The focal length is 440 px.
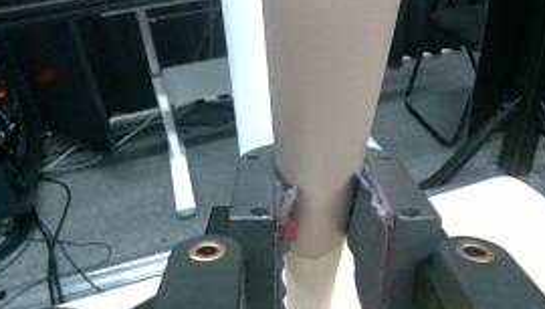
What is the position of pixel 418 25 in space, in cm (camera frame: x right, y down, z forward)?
(75.0, -66.0, 226.1)

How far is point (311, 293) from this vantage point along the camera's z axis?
117 mm

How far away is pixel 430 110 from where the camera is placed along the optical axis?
6.530ft

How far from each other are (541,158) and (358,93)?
181.4cm

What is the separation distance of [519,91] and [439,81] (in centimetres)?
81.9

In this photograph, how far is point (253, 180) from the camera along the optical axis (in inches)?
3.57

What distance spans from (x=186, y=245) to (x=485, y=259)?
49 millimetres

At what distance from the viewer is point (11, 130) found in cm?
152.2

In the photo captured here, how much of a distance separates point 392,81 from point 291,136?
228.7 cm

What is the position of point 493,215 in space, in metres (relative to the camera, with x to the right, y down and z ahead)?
(0.273, 0.075, 0.535)

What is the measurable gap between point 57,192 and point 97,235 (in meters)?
0.337

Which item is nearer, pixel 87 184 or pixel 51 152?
pixel 87 184

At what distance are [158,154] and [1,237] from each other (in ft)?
2.048

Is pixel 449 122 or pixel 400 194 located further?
pixel 449 122

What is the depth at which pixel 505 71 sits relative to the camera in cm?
142.1

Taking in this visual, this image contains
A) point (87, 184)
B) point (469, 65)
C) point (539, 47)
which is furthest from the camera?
point (469, 65)

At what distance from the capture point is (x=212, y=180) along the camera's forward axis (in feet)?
5.340

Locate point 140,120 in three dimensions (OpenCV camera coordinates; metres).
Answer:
(-0.604, -0.155, 2.013)

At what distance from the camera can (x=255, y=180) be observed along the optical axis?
9.1 cm

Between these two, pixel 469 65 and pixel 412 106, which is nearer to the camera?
pixel 412 106

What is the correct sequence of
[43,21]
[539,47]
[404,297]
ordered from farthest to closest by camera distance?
[539,47] → [43,21] → [404,297]

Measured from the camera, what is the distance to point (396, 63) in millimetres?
2394

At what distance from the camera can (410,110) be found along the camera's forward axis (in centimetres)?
199.3
